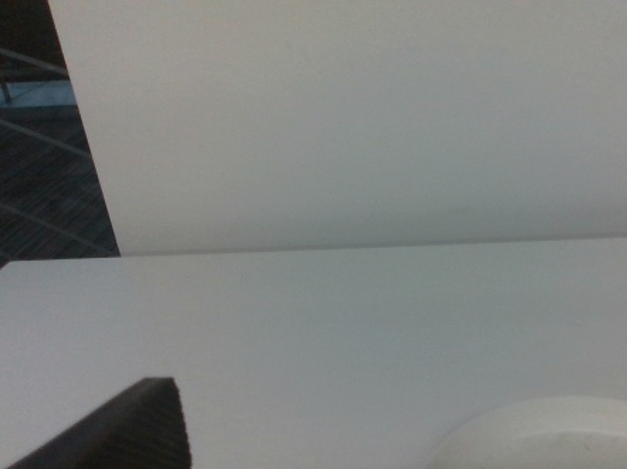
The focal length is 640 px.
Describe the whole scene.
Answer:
A plain, pale surface meets an upright white panel behind it. Part of a round white object shows at the bottom right, and a dark shape pokes in at the bottom left. Past the panel's left edge there is a dark area crossed by lighter lines.
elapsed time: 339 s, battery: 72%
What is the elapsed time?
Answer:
339 s
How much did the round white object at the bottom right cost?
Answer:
Can't tell from the photo.
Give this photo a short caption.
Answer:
Round white object on a pale surface
To get the tool pointing straight at the white bowl near (568, 456), which way do I go and by how much? (in centimetres)
Answer:
8.2 centimetres right, 15.5 centimetres down
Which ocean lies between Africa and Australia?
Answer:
The Indian Ocean lies between Africa and Australia.
